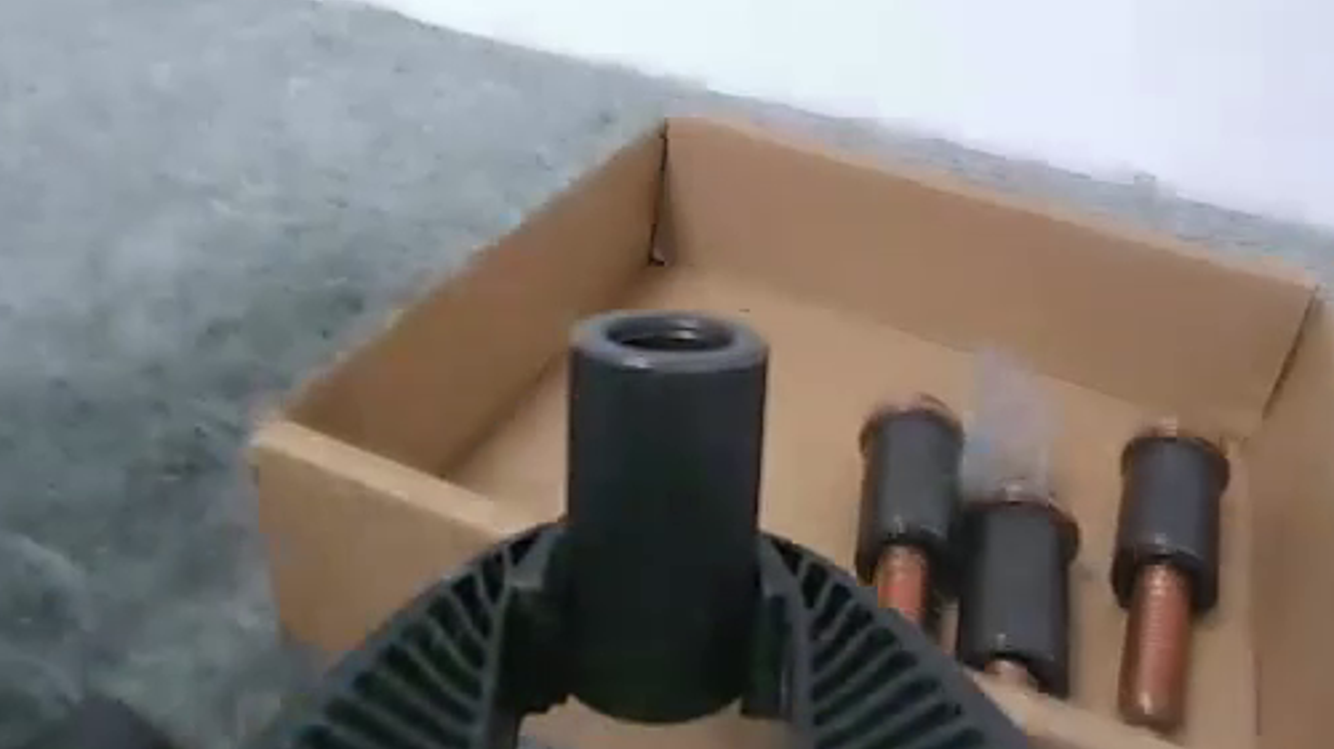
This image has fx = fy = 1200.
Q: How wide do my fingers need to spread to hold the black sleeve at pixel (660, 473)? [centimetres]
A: It measures about 1.8 centimetres.
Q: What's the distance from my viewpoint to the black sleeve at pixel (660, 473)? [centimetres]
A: 10.7 centimetres or so.
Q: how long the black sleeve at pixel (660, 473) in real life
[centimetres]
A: around 3.8 centimetres
